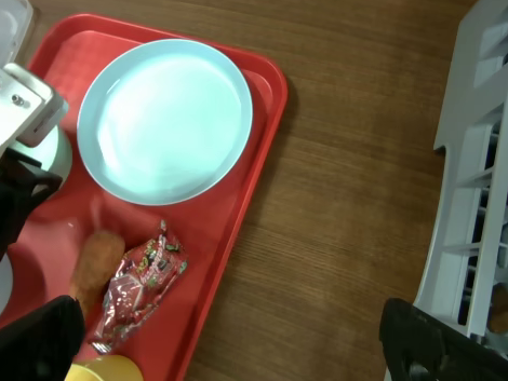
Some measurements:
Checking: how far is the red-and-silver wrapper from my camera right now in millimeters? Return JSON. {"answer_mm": 323}
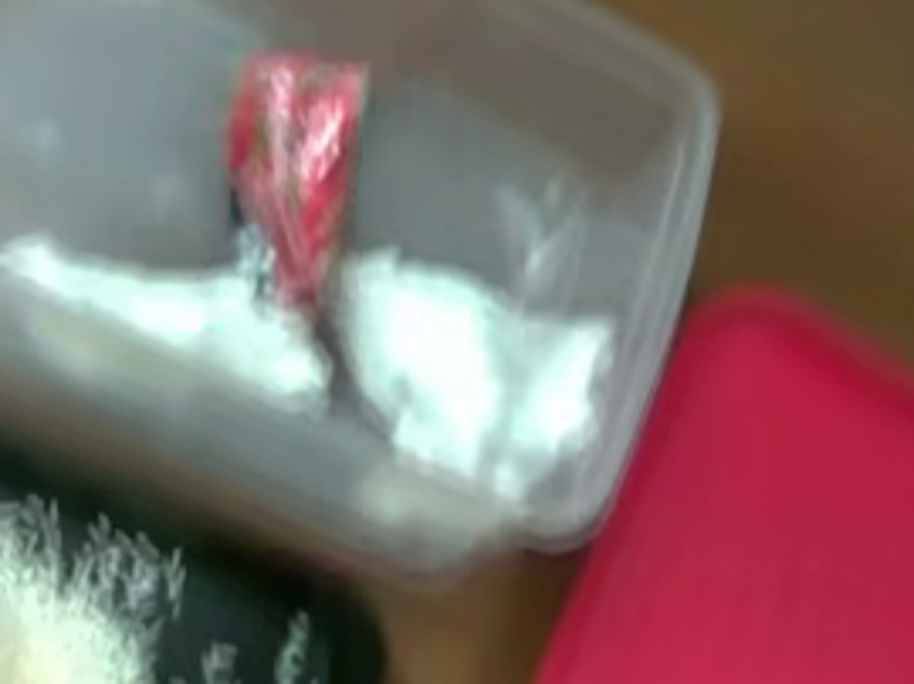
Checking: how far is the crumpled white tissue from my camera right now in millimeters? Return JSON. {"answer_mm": 383}
